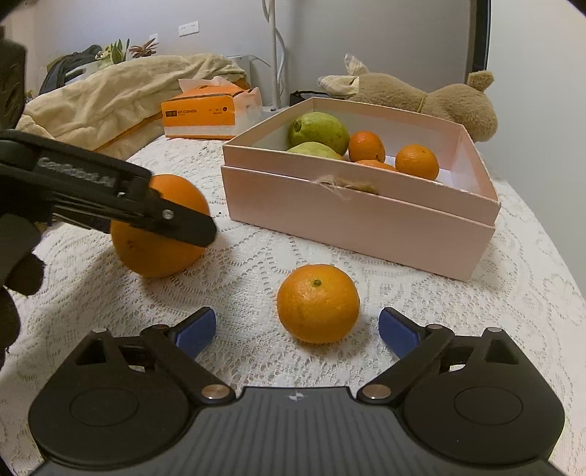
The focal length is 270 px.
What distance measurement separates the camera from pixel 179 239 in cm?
13.1

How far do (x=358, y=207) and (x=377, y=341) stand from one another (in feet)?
0.274

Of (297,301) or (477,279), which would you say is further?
(477,279)

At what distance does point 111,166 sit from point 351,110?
29.1cm

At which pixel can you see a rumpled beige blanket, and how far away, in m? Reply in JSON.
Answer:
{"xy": [109, 98], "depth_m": 0.339}

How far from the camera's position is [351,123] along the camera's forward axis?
31.1cm

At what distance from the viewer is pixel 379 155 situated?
0.269m

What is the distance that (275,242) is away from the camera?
0.206 m

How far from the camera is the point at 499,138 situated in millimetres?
589

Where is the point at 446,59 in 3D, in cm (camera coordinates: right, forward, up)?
(98.3, 127.4, 122.7)

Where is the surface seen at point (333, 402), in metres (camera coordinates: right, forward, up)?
(0.008, 0.051, -0.033)

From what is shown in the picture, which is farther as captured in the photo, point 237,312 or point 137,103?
point 137,103

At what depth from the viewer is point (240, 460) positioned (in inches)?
1.34

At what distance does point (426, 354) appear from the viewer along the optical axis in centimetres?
7.2

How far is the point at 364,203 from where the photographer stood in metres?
0.166

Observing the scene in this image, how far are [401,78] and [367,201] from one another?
70.34 inches

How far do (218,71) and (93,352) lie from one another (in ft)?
2.679

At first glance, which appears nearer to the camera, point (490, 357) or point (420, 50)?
point (490, 357)
